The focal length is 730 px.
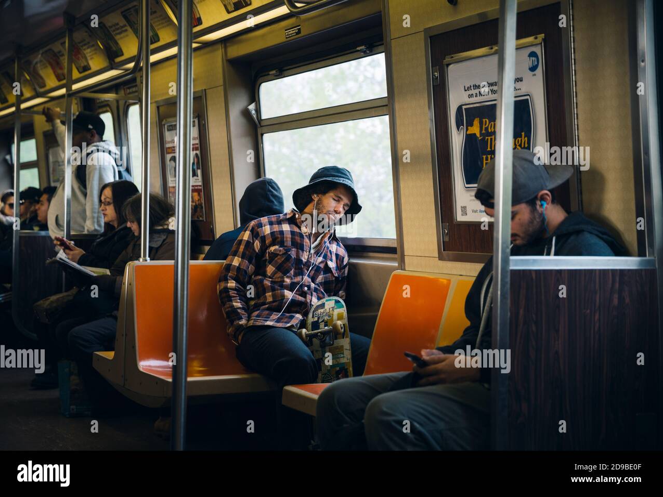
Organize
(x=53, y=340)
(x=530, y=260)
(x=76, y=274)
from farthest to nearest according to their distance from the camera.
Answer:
(x=53, y=340), (x=76, y=274), (x=530, y=260)

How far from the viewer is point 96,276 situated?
15.0 ft

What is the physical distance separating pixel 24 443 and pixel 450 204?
2668 mm

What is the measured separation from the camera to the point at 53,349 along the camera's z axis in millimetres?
5657

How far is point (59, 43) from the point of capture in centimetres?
792

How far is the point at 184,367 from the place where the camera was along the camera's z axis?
2.47 meters

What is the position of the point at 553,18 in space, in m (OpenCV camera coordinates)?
(0.88, -0.92, 2.89)

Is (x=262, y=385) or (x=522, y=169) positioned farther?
(x=262, y=385)

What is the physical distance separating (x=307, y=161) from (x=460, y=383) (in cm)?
285

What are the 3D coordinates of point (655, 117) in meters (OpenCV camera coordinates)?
(1.14, -0.46, 2.56)

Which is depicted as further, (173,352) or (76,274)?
(76,274)

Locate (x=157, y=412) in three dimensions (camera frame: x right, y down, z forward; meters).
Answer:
(-1.10, 1.03, 4.58)

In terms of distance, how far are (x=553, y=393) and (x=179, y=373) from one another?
1229 millimetres

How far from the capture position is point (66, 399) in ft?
15.1

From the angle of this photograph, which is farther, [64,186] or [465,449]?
[64,186]

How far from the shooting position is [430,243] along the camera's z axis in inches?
144

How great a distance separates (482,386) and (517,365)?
246mm

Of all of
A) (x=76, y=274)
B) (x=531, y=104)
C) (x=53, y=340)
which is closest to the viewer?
(x=531, y=104)

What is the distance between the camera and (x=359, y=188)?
446 centimetres

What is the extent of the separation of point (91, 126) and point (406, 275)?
143 inches

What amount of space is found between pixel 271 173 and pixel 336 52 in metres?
1.17

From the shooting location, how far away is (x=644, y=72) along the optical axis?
2558 mm

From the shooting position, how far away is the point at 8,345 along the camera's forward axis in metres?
6.83
